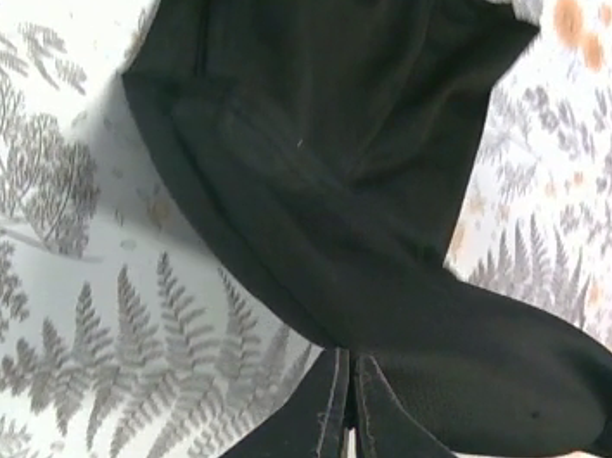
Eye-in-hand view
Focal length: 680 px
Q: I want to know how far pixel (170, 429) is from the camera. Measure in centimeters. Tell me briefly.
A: In this image, the depth of pixel (170, 429) is roughly 30.6 cm.
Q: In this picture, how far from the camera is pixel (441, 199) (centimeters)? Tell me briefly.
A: The z-distance from the camera to pixel (441, 199) is 40.7 cm.
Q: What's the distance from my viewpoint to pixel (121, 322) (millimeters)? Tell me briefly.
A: Pixel (121, 322) has a depth from the camera of 293 mm.
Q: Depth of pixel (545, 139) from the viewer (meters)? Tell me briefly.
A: The z-distance from the camera to pixel (545, 139) is 0.489 m.
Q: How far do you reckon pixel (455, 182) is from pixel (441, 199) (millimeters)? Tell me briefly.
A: distance from pixel (455, 182) to pixel (441, 199) is roughly 17 mm
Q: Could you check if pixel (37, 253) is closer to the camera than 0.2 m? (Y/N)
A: N.
